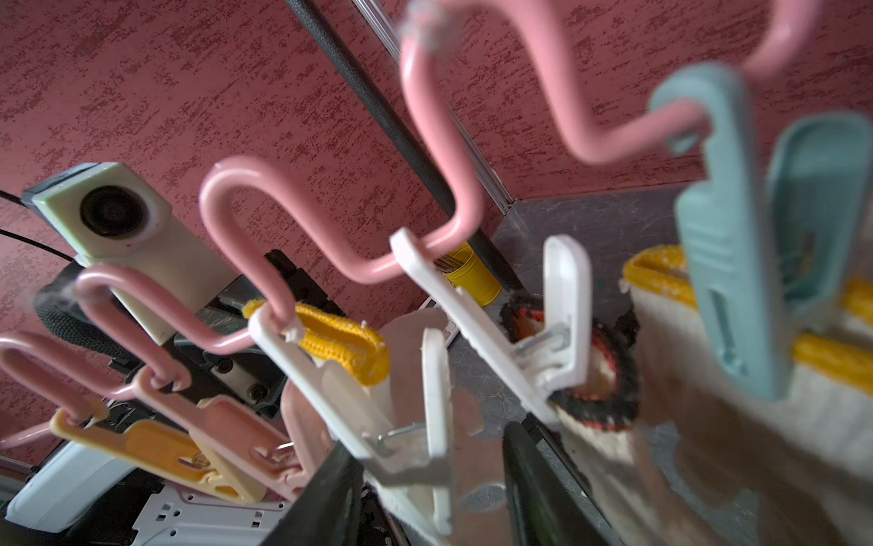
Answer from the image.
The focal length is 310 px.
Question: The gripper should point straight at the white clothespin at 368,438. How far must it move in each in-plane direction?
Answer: Left: 17 mm / up: 13 mm

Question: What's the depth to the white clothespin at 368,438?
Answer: 81 mm

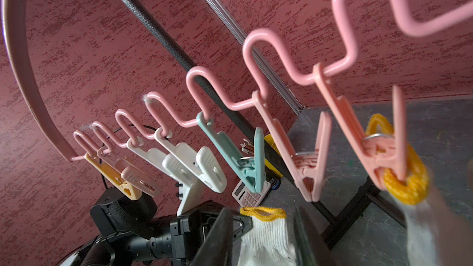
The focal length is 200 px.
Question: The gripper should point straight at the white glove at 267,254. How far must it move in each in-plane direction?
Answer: Right: 5 mm / down: 220 mm

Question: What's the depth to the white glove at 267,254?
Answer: 287 mm

